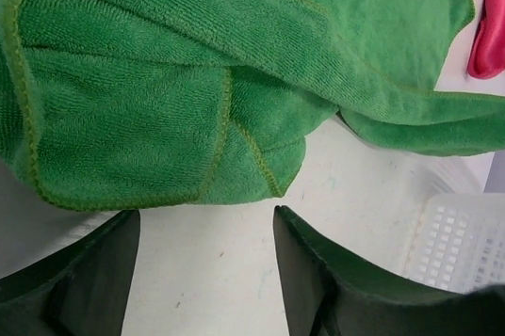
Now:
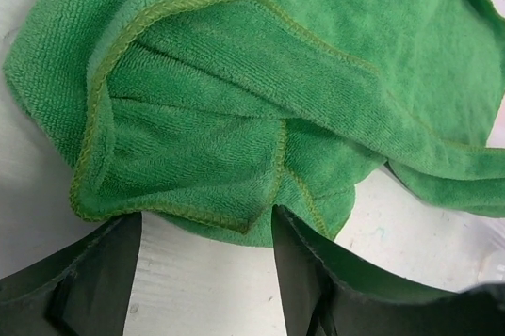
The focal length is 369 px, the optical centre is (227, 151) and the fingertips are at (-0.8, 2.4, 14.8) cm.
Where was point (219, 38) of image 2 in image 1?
out of view
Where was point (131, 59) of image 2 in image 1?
out of view
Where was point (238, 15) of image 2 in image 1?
out of view
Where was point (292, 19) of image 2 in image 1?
out of view
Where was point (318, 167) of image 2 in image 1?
[266, 118]
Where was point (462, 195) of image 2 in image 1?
[417, 141]
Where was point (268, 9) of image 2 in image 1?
out of view
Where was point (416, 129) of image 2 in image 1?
[368, 75]
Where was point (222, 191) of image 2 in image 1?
[166, 148]
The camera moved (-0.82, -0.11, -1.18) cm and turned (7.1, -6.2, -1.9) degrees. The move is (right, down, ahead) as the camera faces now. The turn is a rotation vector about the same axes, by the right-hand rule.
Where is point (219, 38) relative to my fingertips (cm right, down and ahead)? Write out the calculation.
In image 1: out of view, so can't triangulate
Estimated depth ≈ 14.2 cm
Right of the camera = (x − centre x) × depth / focal length = (219 − 227) × 14.2 / 369 = -0.3 cm
Down from the camera = (y − centre y) × depth / focal length = (38 − 151) × 14.2 / 369 = -4.3 cm
Offset = (right, down, depth) − fingertips = (-0.3, -4.3, 14.2) − (-0.8, 2.4, 14.8) = (0.5, -6.7, -0.6) cm
Between the fingers? no
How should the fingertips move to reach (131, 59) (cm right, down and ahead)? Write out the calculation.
In image 1: out of view, so can't triangulate
Estimated depth ≈ 13.1 cm
Right of the camera = (x − centre x) × depth / focal length = (131 − 227) × 13.1 / 369 = -3.4 cm
Down from the camera = (y − centre y) × depth / focal length = (59 − 151) × 13.1 / 369 = -3.3 cm
Offset = (right, down, depth) − fingertips = (-3.4, -3.3, 13.1) − (-0.8, 2.4, 14.8) = (-2.6, -5.7, -1.7) cm
Between the fingers? no
